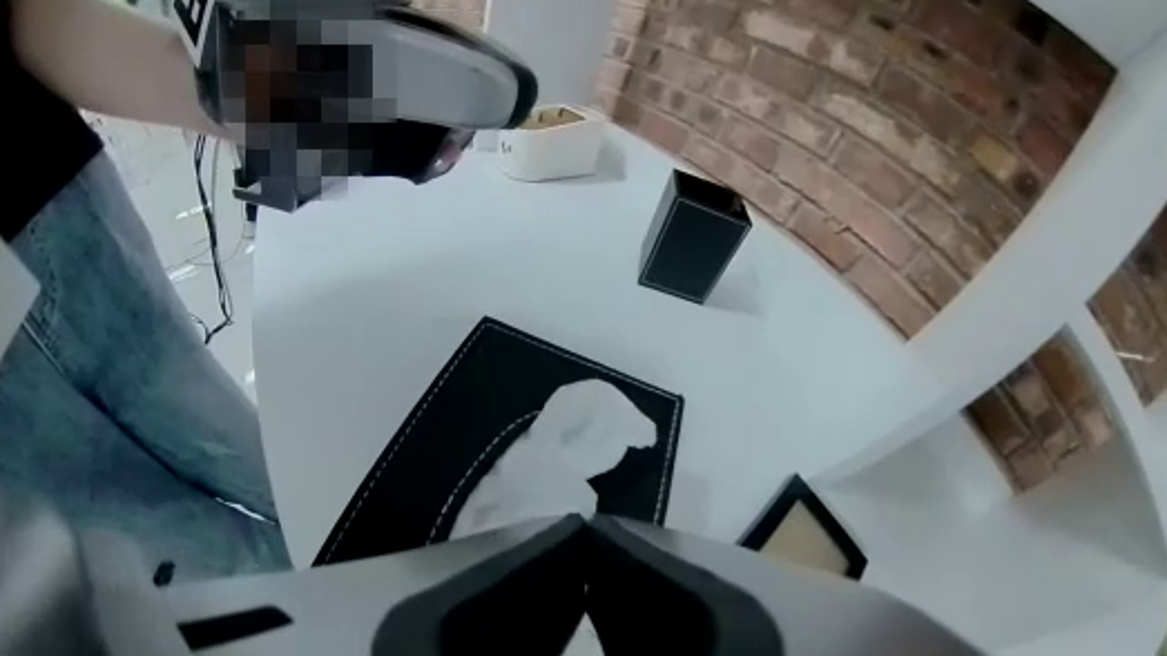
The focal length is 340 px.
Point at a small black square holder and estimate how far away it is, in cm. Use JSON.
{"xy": [692, 239], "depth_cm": 33.7}
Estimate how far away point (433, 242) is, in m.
0.378
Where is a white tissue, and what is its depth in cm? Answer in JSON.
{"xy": [579, 431], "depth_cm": 14.4}
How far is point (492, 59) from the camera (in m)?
0.090
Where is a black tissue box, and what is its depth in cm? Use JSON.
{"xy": [413, 449], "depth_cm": 13.0}
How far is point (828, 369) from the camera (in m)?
0.375
